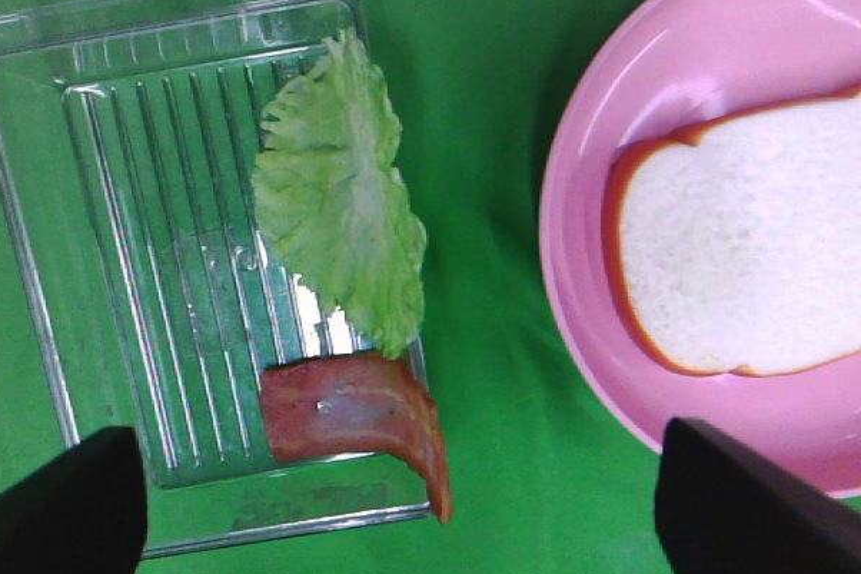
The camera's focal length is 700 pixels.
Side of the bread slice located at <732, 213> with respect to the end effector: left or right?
right
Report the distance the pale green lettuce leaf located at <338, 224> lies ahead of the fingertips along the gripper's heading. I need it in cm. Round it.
17 centimetres
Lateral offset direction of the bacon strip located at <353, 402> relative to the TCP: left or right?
left
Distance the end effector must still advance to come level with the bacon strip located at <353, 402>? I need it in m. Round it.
0.16 metres
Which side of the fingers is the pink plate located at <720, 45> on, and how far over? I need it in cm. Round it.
right 13 centimetres
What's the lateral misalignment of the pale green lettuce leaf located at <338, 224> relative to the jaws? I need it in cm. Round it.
left 2 centimetres
